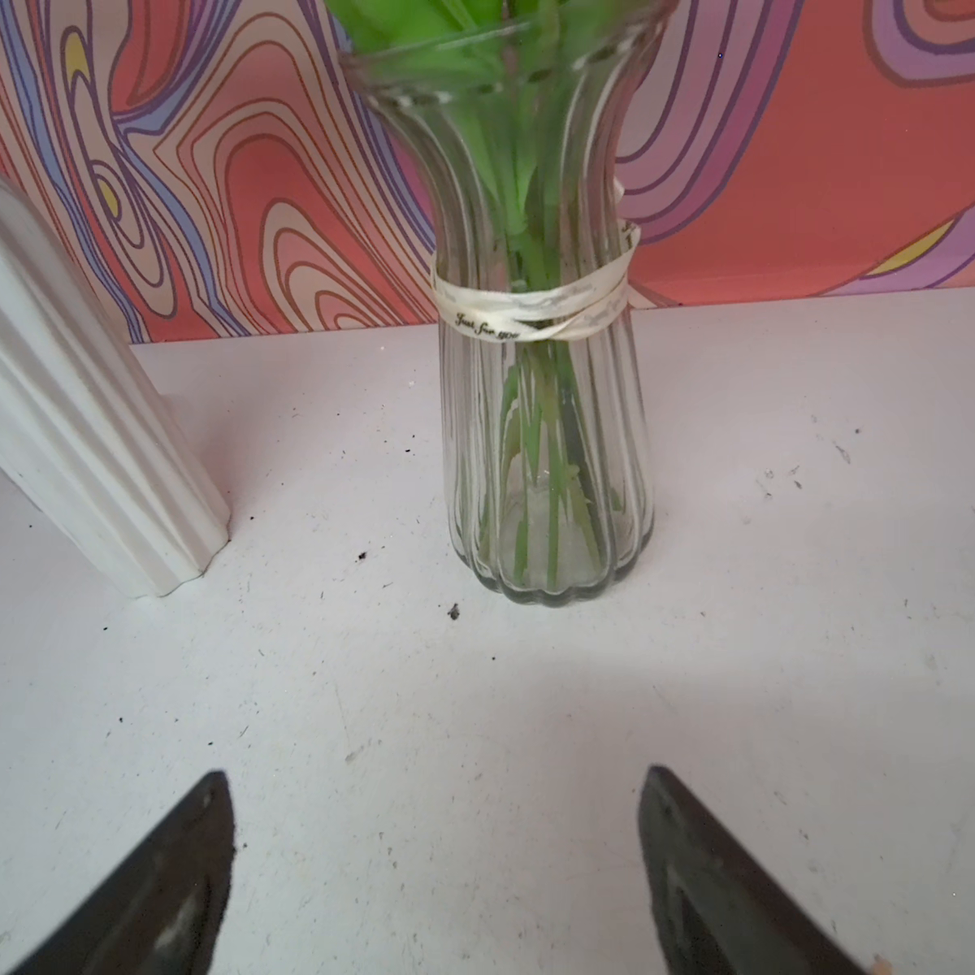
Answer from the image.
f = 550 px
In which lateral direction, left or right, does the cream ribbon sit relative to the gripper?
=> right
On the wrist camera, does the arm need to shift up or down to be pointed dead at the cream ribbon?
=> up
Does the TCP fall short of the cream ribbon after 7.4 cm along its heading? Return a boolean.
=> true
